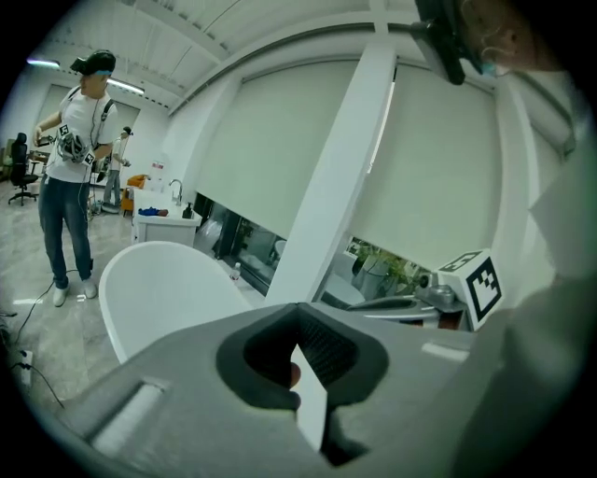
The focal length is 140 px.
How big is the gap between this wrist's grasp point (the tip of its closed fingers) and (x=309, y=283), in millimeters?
565

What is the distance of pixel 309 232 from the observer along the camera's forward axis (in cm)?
65.0

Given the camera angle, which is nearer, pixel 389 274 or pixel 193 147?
pixel 389 274

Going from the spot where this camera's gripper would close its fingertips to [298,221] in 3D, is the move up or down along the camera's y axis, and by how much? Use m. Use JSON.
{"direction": "up", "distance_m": 0.130}

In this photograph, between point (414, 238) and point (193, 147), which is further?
point (193, 147)

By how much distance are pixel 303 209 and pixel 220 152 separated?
1.305 m

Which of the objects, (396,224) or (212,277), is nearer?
(396,224)

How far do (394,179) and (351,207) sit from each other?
27.0 cm

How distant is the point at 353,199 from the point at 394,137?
449 mm

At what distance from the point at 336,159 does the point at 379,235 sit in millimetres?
420

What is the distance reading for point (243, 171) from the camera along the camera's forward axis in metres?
1.068

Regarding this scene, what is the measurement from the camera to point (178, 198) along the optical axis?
118.8 cm

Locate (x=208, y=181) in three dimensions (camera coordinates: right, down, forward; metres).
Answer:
(-0.984, -0.613, 1.326)

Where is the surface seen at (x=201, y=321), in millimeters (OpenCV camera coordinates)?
(-691, 596, 793)

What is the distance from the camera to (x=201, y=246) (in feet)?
4.531

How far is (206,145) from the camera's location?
1.376 m

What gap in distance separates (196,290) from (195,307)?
12.5 centimetres

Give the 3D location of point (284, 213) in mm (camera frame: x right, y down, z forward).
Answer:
(-92, -153, 874)

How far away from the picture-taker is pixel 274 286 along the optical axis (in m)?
0.732

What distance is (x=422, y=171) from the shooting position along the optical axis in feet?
1.758

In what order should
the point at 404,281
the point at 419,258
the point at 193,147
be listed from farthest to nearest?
the point at 193,147, the point at 404,281, the point at 419,258

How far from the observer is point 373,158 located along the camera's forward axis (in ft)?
2.129

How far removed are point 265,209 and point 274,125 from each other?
71.0 cm

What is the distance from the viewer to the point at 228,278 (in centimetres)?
84.6

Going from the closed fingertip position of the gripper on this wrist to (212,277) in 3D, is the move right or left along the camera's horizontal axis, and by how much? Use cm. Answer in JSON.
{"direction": "left", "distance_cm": 59.0}

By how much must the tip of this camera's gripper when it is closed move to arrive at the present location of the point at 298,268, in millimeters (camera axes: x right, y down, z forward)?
(-11, 97, 564)

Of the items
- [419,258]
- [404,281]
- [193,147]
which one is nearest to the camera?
[419,258]
